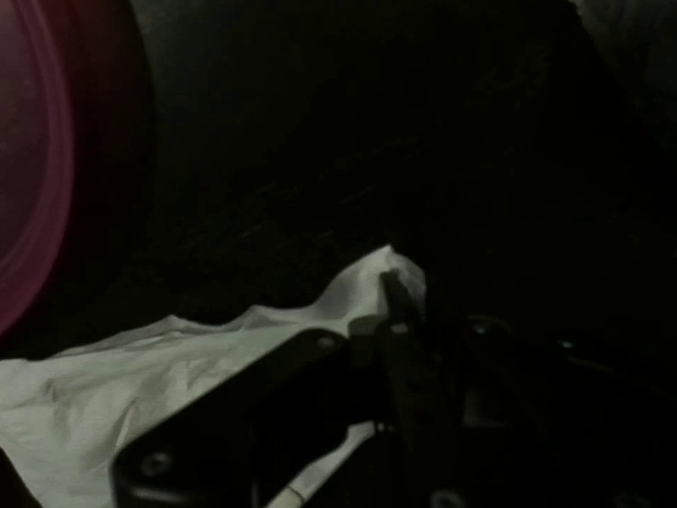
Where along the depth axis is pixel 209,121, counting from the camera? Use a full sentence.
From where the picture was taken, pixel 209,121 is about 15.1 centimeters away.
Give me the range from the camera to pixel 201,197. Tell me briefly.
The z-distance from the camera to pixel 201,197 is 16.1 centimeters.
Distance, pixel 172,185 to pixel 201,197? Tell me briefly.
Straight-line distance, pixel 172,185 to pixel 201,197: 0.9 centimeters.
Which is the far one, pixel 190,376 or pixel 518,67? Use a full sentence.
In terms of distance to the camera, between pixel 190,376 and pixel 518,67 the larger belongs to pixel 190,376.
